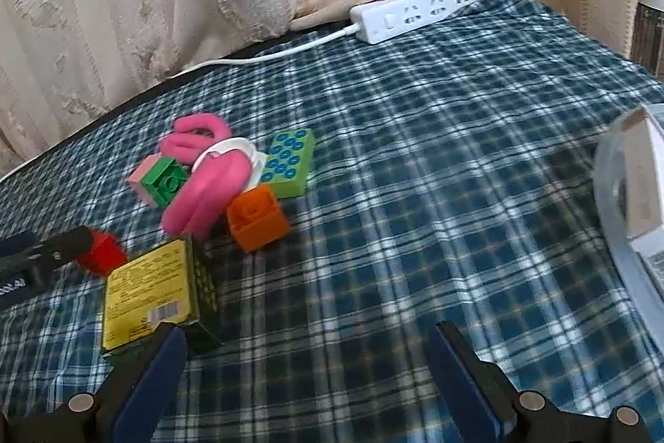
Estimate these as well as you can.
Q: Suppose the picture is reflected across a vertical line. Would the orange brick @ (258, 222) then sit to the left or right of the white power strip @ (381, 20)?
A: Right
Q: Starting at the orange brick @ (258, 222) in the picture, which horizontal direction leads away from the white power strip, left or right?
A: Left
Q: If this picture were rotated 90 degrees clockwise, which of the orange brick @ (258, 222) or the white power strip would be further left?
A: The orange brick
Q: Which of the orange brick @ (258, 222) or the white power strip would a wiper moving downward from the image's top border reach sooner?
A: The white power strip
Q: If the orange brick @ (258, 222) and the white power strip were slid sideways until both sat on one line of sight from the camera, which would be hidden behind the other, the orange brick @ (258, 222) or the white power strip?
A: The white power strip
